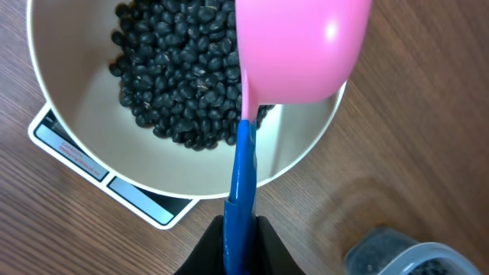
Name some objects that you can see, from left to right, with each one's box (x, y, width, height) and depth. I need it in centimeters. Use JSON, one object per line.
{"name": "white digital kitchen scale", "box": [28, 104, 171, 126], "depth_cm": 23.7}
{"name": "white bowl", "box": [28, 0, 317, 199], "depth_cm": 14.1}
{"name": "black bean", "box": [109, 63, 13, 14], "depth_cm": 17.4}
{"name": "black bean", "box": [111, 31, 14, 15], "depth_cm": 17.0}
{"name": "black bean", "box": [119, 18, 15, 15], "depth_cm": 16.8}
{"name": "black bean", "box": [134, 21, 16, 12], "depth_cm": 16.7}
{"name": "black bean", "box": [135, 114, 16, 14], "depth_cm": 18.1}
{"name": "black bean", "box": [140, 32, 16, 12], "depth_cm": 16.7}
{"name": "black bean", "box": [175, 21, 14, 16], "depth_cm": 16.6}
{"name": "black bean", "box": [188, 25, 12, 15], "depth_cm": 16.8}
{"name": "black bean", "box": [197, 6, 18, 18], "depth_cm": 16.8}
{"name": "black bean", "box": [200, 118, 12, 15], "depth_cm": 18.3}
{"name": "black bean", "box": [203, 89, 16, 14], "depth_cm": 17.3}
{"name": "black bean", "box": [208, 57, 14, 14], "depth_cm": 17.0}
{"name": "black bean", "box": [225, 66, 16, 13], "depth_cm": 17.4}
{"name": "black bean", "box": [226, 134, 11, 12], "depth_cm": 19.6}
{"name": "black bean", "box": [227, 11, 9, 18], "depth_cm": 17.2}
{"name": "clear plastic cup", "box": [345, 228, 136, 47], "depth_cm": 26.4}

